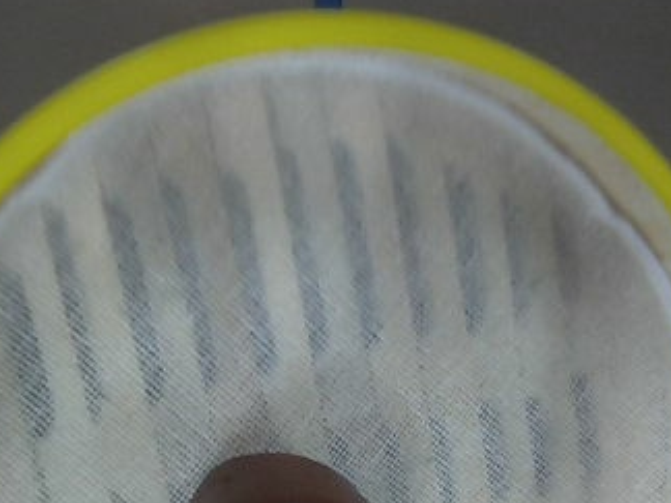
dist the point at (127, 139) to the point at (152, 13) (inches)? Leave out the unit.

3.9

dist the point at (104, 226) to the point at (15, 30) (inches)? Leave out the unit.

4.1

dist the point at (471, 119) to the point at (150, 224) (inches)? Leave out the unit.

3.2

Need depth of the point at (152, 13) from the camera. Give it in inches. Leave out the unit.

11.9

How far does the point at (471, 119) lie from the point of view of this shot (inches)? Leave out the unit.

9.4

What's the distance to the point at (183, 7) from the camera position (inches)? Leave out the unit.

12.0

Could you estimate how far the point at (104, 226) is from the camera (inches)? Leave out the unit.

8.6

From this vantage point, how far off is the point at (127, 139) (inches)? Leave out the unit.

8.5

